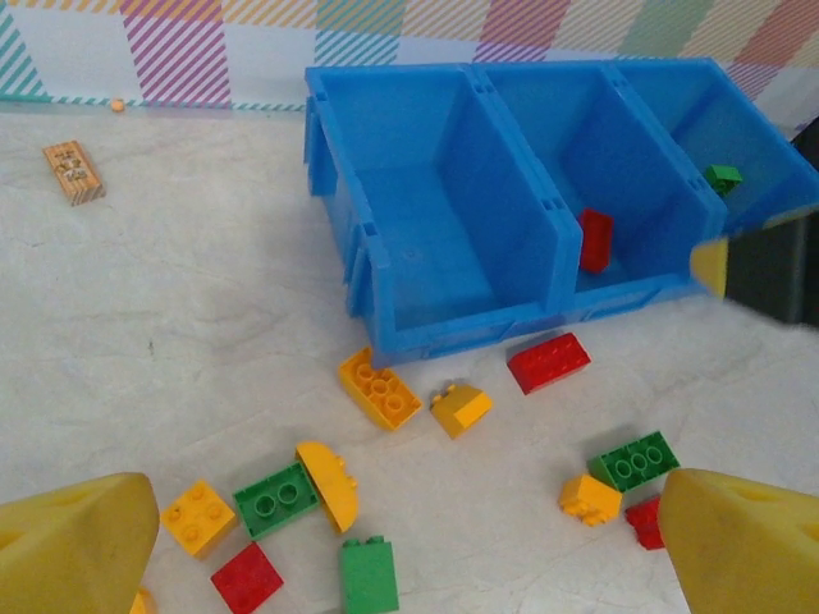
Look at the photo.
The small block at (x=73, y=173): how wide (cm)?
3.0
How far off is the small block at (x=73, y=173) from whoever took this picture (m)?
0.428
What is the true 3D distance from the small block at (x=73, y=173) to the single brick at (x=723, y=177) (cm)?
62.8
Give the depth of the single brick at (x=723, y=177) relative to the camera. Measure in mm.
523
